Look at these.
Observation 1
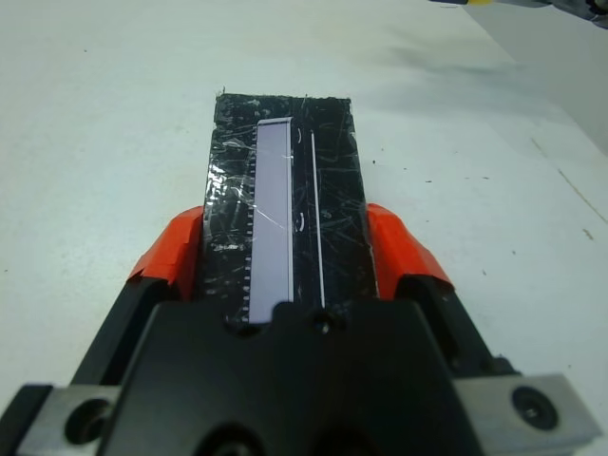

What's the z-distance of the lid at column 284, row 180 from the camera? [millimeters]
roughly 115 mm
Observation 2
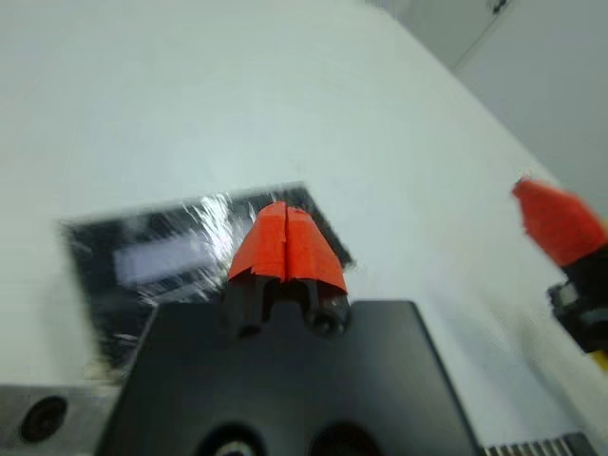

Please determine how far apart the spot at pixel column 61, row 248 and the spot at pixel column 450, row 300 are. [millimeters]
roughly 251 mm
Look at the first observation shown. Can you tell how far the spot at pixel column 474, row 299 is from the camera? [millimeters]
roughly 118 mm
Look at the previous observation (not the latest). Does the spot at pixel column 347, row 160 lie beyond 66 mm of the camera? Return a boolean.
true
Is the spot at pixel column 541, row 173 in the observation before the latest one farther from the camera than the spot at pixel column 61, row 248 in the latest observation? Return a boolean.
true
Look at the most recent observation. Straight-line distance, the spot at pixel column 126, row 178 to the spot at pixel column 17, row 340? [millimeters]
roughly 85 mm
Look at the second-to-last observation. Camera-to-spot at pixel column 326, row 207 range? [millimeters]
roughly 109 mm
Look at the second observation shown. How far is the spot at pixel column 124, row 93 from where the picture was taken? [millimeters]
roughly 178 mm
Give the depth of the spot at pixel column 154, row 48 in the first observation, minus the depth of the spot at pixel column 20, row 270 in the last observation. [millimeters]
105 mm
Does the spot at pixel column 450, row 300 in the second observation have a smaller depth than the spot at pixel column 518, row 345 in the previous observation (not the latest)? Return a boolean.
false
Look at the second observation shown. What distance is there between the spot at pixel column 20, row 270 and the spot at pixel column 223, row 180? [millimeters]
roughly 108 mm
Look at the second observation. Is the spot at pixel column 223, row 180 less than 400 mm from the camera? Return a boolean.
true
